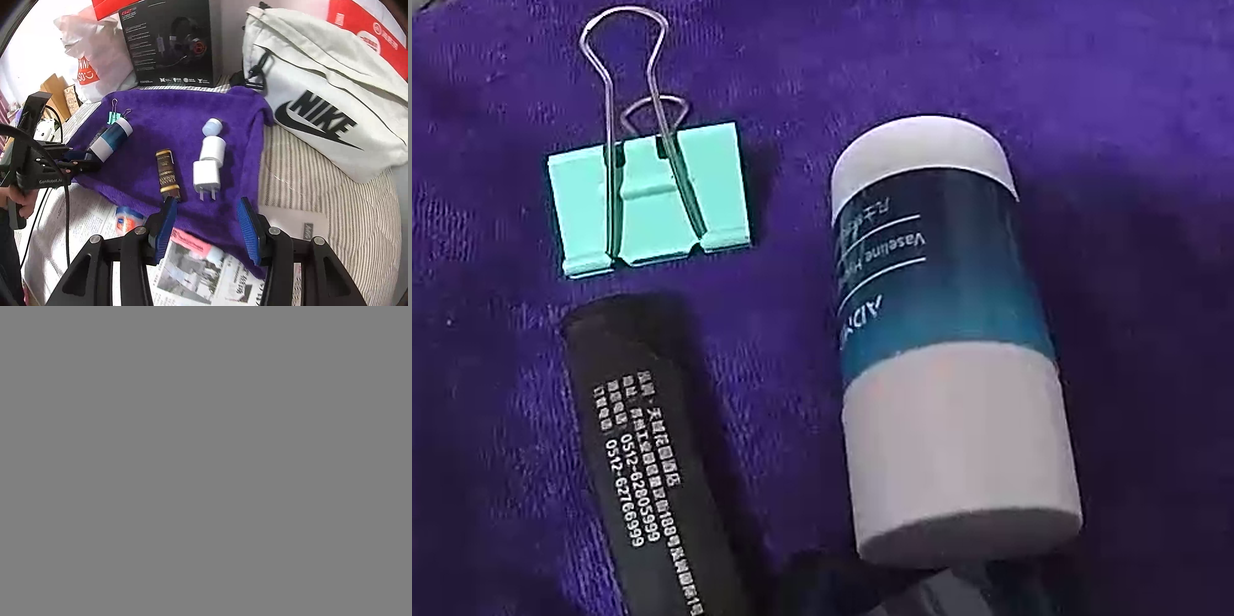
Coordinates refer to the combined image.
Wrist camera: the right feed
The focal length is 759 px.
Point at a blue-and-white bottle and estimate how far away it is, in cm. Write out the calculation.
Location: (941, 321)
Edges: (839, 353), (1046, 326)
Apparent span = √((1046 - 839)² + (353 - 326)²) = 209 px
Real span ≈ 3.3 cm
Depth = focal length · real span / apparent span = 759 · 3.3 / 209 = 12.0 cm
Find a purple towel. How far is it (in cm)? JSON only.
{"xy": [1188, 50], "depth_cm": 20.5}
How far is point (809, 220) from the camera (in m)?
0.162
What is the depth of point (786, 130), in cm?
17.4
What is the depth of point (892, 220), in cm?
12.3
